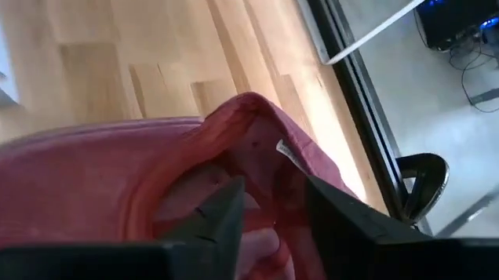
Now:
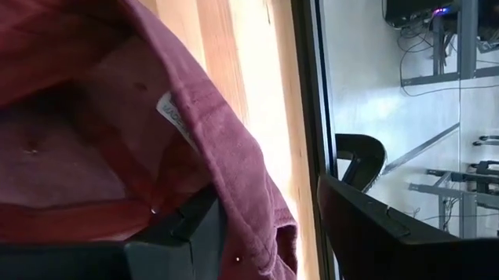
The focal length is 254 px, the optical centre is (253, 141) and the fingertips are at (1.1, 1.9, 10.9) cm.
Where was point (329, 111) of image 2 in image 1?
[384, 138]
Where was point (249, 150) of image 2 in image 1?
[330, 164]
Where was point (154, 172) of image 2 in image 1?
[269, 194]
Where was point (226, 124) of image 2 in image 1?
[314, 151]
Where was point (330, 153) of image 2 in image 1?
[394, 172]
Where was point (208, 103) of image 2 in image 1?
[304, 141]
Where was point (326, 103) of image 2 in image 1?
[380, 132]
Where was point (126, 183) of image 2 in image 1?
[256, 200]
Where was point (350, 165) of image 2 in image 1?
[416, 181]
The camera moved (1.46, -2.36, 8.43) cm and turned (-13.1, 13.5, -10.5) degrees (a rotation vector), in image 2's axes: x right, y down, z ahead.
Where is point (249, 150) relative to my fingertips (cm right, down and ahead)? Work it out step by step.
In image 1: (330, 164)
Lens distortion: small
Corrected for the turn = (330, 164) rotated by (13.1, -13.5, 10.5) degrees = (268, 114)
Parallax in y = 114 − 150 = -36 px
Pixels from centre = 114 − 141 = -27 px
Depth = (focal length × move down − pixels from centre × move ahead) ÷ parallax = (254 × (-2.36) − (-27) × 8.43) ÷ (-36) = (-599.44 − (-227.61)) ÷ (-36) = -371.83 ÷ (-36) = 10.3 cm
Right of the camera = (x − centre x) × depth ÷ focal length = (249 − 253) × 10.3 ÷ 254 = -0.2 cm
Down from the camera = (y − centre y) × depth ÷ focal length = (150 − 141) × 10.3 ÷ 254 = 0.4 cm
Offset = (right, down, depth) − fingertips = (-0.2, 0.4, 10.3) − (1.1, 1.9, 10.9) = (-1.3, -1.5, -0.6) cm
Between the fingers? maybe
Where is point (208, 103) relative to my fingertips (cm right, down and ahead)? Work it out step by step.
In image 1: (304, 141)
Lens distortion: small
Corrected for the turn = (304, 141) rotated by (13.1, -13.5, 10.5) degrees = (249, 86)
Parallax in x = 249 − 208 = 41 px
Pixels from centre = 249 − 253 = -4 px
Depth = (focal length × move right − pixels from centre × move ahead) ÷ parallax = (254 × 1.46 − (-4) × 8.43) ÷ 41 = (370.84 − (-33.72)) ÷ 41 = 404.56 ÷ 41 = 9.9 cm
Right of the camera = (x − centre x) × depth ÷ focal length = (208 − 253) × 9.9 ÷ 254 = -1.8 cm
Down from the camera = (y − centre y) × depth ÷ focal length = (103 − 141) × 9.9 ÷ 254 = -1.5 cm
Offset = (right, down, depth) − fingertips = (-1.8, -1.5, 9.9) − (1.1, 1.9, 10.9) = (-2.9, -3.4, -1.0) cm
Between the fingers? no
